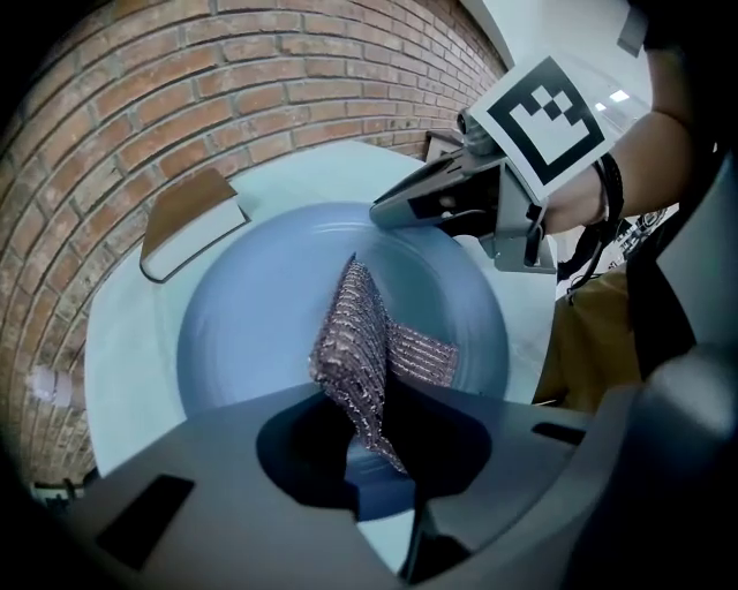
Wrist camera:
Question: Give me the depth of the plate @ (265,311). Answer in cm.
Answer: 14.0 centimetres

Question: Estimate depth: the point at (481,288). Answer in cm.
Answer: 12.6 centimetres

Question: So which is further, the point at (445,216) or the point at (375,269)?
Answer: The point at (375,269)

